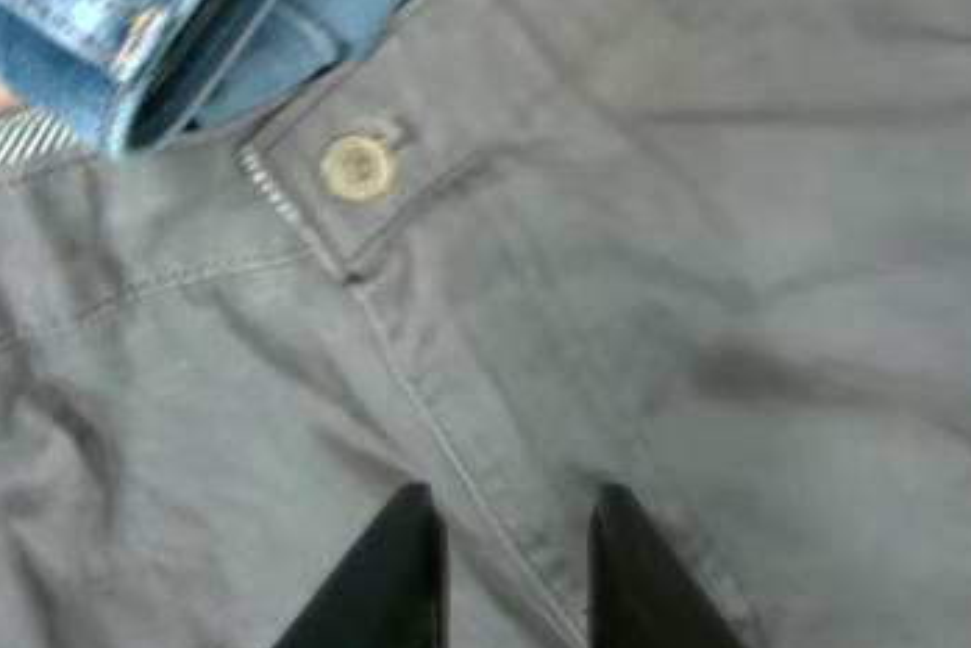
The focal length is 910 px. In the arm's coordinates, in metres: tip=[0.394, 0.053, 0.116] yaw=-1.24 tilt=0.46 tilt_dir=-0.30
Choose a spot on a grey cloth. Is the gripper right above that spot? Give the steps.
Grey cloth: pixel (849, 221)
Going straight down, the gripper lands at: (369, 298)
Gap right in the picture ≈ 0.135 m
Gap up in the picture ≈ 0.016 m
Picture right, in the arm's axes = (cos(yaw), sin(yaw)) = (cos(-1.24), sin(-1.24)) = (0.325, -0.946)
Picture up, in the arm's axes = (-sin(yaw), cos(yaw)) = (0.946, 0.325)
Move = gap right × picture right + gap up × picture up = 0.135 × (0.325, -0.946) + 0.016 × (0.946, 0.325) = (0.059, -0.123) m
New position = tip + move = (0.394, 0.053) + (0.059, -0.123) = (0.453, -0.070) m
Length of the move = √(0.059² + (-0.123)²) = 0.136 m
Lined up (within 0.02 m)? 0.136 ≥ 0.02, so no
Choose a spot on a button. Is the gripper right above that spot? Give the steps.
Button: pixel (357, 159)
Going straight down, the gripper lands at: (369, 298)
Gap right in the picture ≈ -0.003 m
Gap up in the picture ≈ 0.033 m
Picture right, in the arm's axes = (cos(yaw), sin(yaw)) = (cos(-1.24), sin(-1.24)) = (0.325, -0.946)
Picture up, in the arm's axes = (-sin(yaw), cos(yaw)) = (0.946, 0.325)
Move = gap right × picture right + gap up × picture up = -0.003 × (0.325, -0.946) + 0.033 × (0.946, 0.325) = (0.030, 0.014) m
New position = tip + move = (0.394, 0.053) + (0.030, 0.014) = (0.424, 0.067) m
Length of the move = √(0.030² + 0.014²) = 0.033 m
Lined up (within 0.02 m)? 0.033 ≥ 0.02, so no
